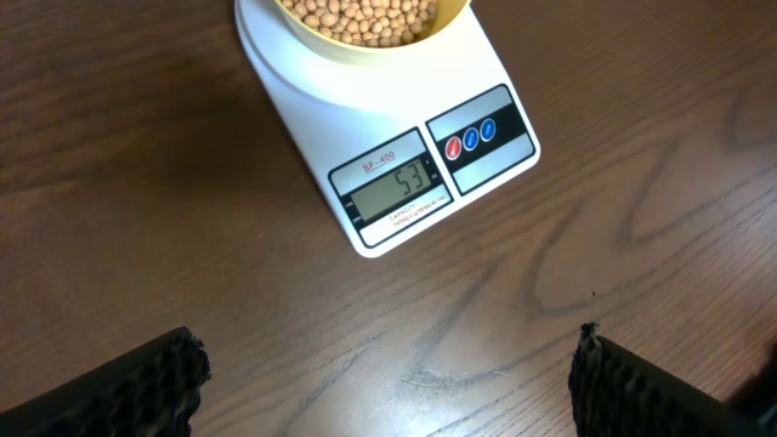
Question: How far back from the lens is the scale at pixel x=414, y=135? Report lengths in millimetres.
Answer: ~255 mm.

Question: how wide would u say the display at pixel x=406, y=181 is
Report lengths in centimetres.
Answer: ~1.9 cm.

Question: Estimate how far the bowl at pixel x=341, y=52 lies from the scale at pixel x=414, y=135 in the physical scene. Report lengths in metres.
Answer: ~0.075 m.

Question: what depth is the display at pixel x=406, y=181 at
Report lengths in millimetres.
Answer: ~255 mm.

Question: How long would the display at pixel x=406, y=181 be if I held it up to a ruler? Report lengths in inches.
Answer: ~2.0 in.

